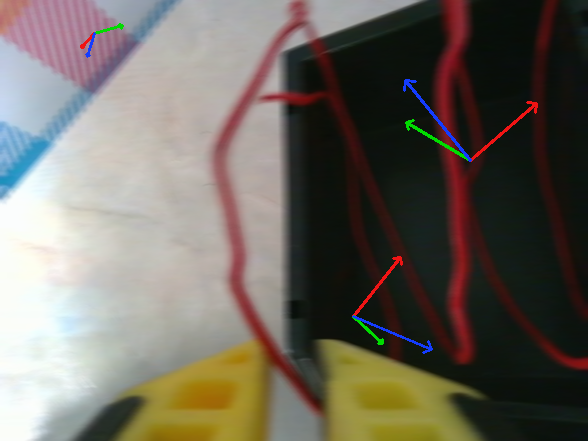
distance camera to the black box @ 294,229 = 15 cm
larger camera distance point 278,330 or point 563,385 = point 278,330
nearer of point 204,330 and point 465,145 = point 465,145
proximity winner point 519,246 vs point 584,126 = point 584,126
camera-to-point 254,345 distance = 9 cm
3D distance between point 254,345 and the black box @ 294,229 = 7 cm
